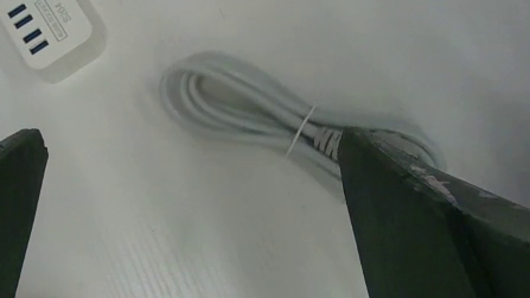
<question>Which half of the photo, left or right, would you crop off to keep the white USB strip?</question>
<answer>right</answer>
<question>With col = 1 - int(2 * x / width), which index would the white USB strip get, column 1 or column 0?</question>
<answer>column 1</answer>
